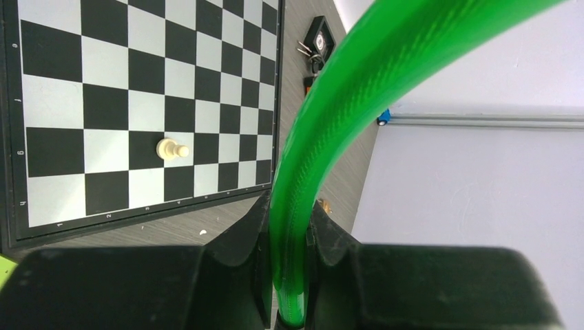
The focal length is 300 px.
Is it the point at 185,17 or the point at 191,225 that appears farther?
the point at 191,225

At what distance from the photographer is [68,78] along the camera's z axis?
0.721 ft

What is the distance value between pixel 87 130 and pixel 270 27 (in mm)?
276

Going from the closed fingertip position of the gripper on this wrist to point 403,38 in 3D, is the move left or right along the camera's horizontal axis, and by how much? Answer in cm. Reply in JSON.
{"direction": "right", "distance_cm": 2.3}

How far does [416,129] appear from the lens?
0.904m

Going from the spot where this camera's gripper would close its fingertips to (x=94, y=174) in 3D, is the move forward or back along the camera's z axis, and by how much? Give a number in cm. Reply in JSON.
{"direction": "forward", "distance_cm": 9.2}

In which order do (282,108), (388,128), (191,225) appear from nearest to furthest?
(191,225)
(282,108)
(388,128)

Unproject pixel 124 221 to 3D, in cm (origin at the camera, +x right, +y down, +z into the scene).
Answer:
(-15.1, 5.1, 26.7)

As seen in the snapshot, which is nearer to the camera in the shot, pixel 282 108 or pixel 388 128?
pixel 282 108

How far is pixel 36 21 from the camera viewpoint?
0.661 ft

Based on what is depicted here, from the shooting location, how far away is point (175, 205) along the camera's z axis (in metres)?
0.311

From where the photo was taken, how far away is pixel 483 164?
2.552ft

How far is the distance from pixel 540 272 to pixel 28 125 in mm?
871

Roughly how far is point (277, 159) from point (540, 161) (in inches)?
26.97

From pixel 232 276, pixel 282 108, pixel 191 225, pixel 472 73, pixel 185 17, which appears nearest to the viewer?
pixel 232 276

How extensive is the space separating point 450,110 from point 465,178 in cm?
20.0

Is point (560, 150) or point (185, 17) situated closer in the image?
point (185, 17)

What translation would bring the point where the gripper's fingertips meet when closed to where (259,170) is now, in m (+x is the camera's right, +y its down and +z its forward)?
(-0.043, -0.012, 0.272)

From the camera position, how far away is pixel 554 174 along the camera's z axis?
27.44 inches

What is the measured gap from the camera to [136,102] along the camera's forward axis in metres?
0.264

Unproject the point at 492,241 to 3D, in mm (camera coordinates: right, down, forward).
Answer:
(471, 179, 693)

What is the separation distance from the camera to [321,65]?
0.549 m

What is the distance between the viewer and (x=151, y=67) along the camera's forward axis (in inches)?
10.73

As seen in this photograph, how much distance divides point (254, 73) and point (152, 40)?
145mm

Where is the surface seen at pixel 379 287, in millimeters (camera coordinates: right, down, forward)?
(9, 13, 32)

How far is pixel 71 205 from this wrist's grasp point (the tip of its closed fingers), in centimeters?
18.8

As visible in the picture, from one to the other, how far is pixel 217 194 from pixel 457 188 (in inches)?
26.40
